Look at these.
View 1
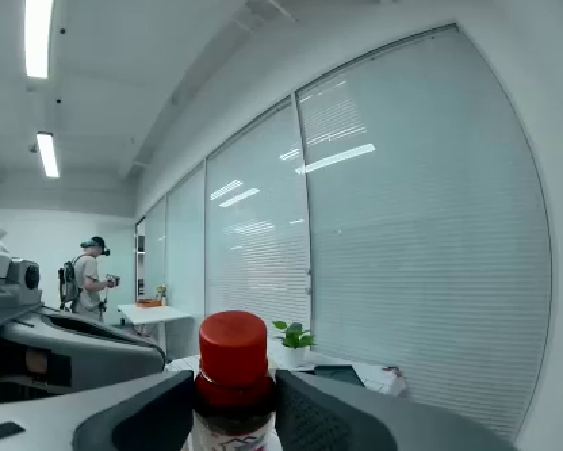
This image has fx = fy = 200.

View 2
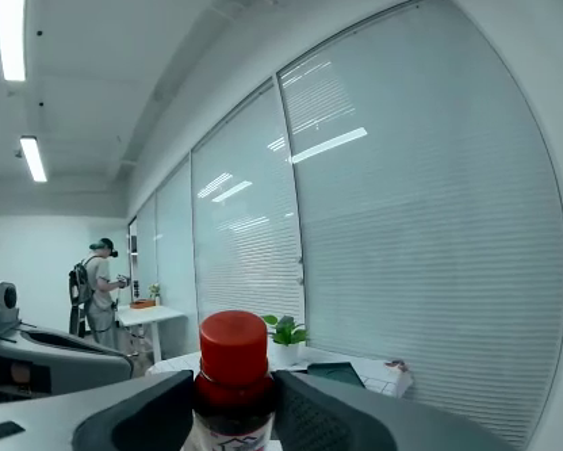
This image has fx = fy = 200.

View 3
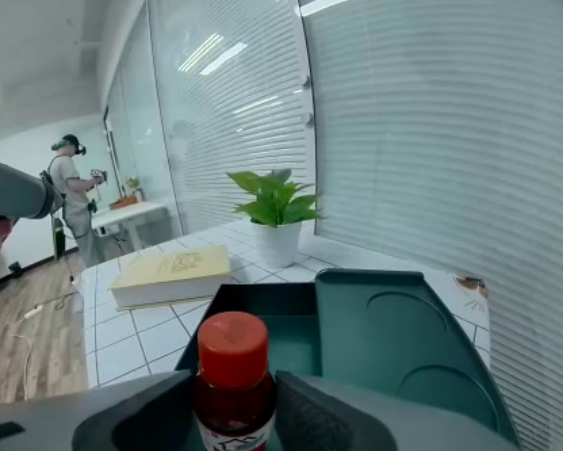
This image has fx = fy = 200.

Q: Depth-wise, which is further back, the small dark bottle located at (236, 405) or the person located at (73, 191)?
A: The person.
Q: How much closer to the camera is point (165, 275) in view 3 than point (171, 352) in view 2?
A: 1.71 m.
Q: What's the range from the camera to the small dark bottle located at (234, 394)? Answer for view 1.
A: 0.08 m.
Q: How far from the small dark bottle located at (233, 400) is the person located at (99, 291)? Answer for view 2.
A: 2.43 m.
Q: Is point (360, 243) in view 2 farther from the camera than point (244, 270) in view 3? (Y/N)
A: Y.
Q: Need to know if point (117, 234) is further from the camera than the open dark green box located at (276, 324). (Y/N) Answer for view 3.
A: Y.
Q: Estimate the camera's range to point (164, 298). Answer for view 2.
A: 2.21 m.
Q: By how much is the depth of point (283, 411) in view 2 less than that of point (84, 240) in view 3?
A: 1.36 m.
